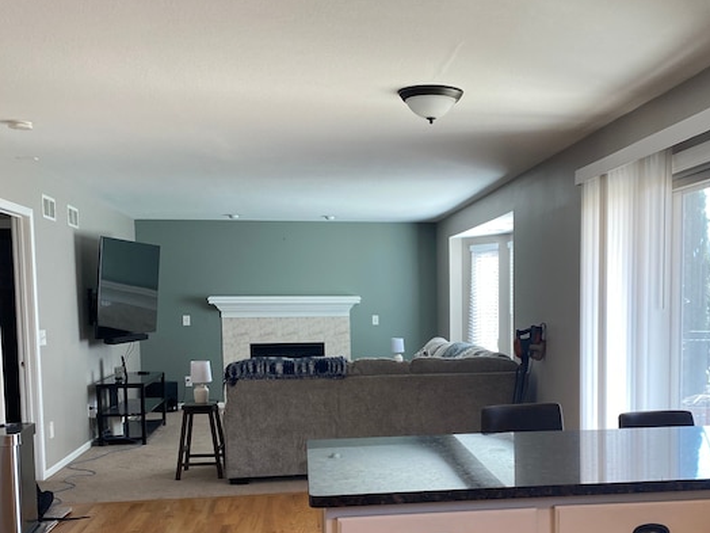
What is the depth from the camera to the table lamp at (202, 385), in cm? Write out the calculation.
Edges: (200, 360), (200, 405)
Real size across the line of sight ≈ 35.0 cm
Size in the image = 405 - 360 = 45 px
Focal length ≈ 870 px
Depth = focal length × real size / size in the image = 870 × 35.0 / 45 = 676.7 cm
